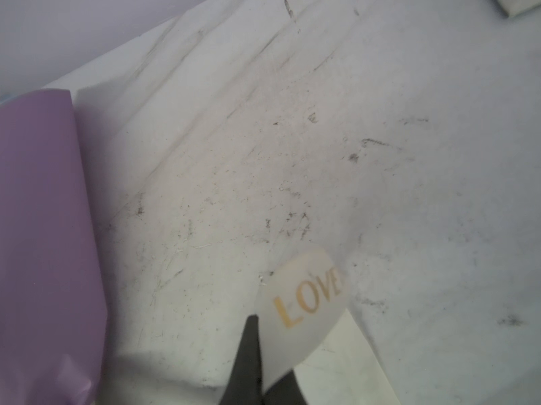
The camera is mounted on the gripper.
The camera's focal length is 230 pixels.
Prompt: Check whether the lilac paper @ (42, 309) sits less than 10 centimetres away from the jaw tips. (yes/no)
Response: No.

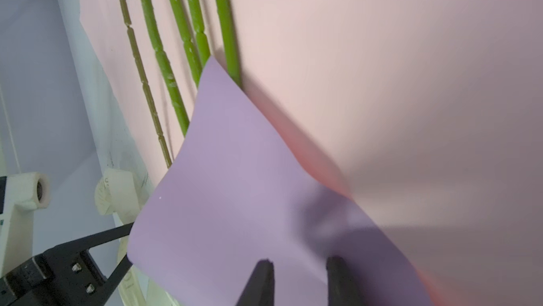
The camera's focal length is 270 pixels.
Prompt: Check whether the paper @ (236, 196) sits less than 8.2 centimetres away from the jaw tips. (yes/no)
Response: Yes.

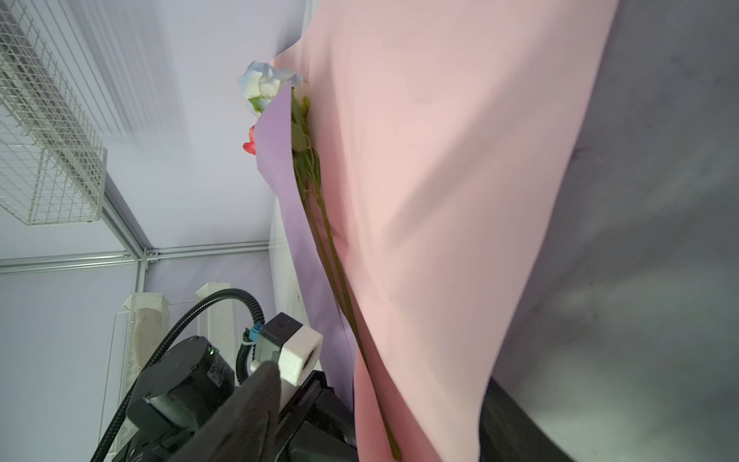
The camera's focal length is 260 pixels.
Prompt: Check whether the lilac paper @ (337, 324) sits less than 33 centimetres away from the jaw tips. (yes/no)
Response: Yes.

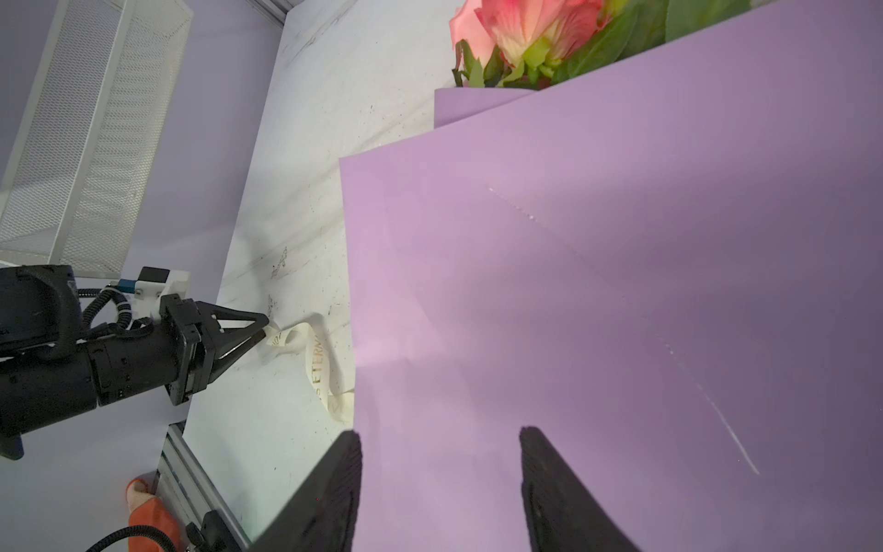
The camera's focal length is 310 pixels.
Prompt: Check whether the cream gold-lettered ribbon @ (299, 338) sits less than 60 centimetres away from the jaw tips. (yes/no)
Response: Yes.

